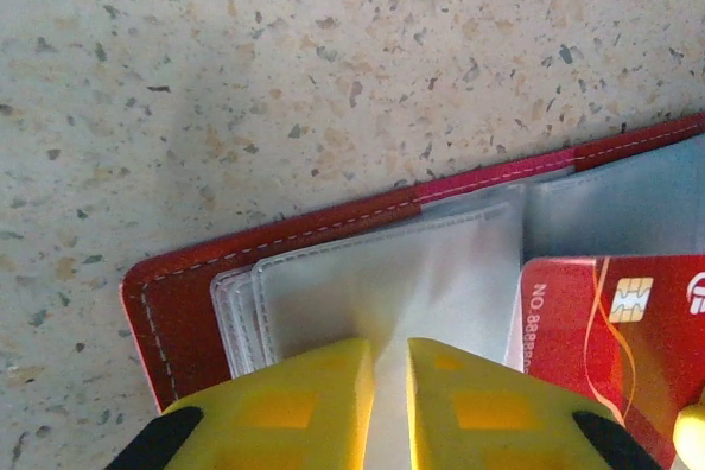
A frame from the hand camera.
Shift needed to aim at the red card holder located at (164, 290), excluding any forward motion? Roughly is fine.
=> 0.04 metres to the left / 0.02 metres up
Is the red credit card leftward or rightward of the gripper?
=> right
Give me the range from the camera to the red credit card. Roughly is fine.
=> 0.10 metres
